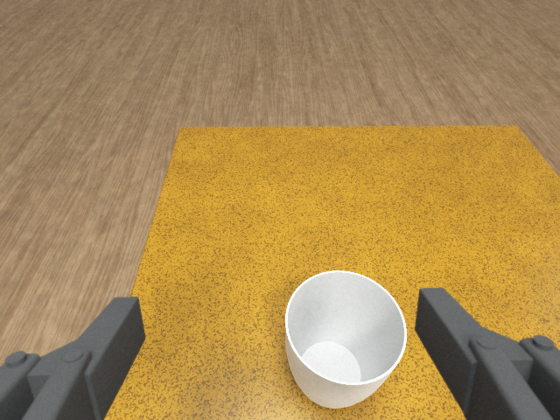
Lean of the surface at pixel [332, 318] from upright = 10 degrees
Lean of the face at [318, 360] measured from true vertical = 90 degrees
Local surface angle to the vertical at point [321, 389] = 2 degrees
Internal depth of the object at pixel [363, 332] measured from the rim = 10.1 cm
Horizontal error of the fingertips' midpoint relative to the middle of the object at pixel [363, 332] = 7.4 cm
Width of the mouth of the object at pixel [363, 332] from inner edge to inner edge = 8.3 cm
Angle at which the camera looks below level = 47 degrees
